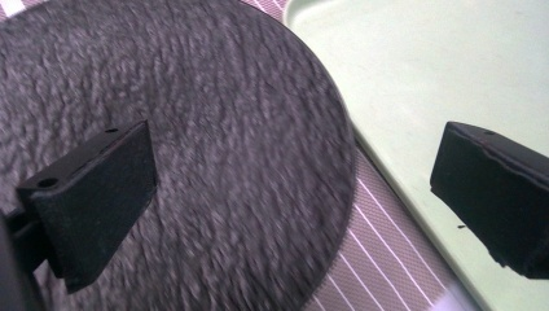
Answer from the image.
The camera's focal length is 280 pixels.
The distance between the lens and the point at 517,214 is 63 millimeters.
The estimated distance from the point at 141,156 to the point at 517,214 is 95 millimeters.
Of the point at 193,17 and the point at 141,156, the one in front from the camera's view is the point at 141,156.
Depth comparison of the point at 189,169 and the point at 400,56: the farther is the point at 400,56.
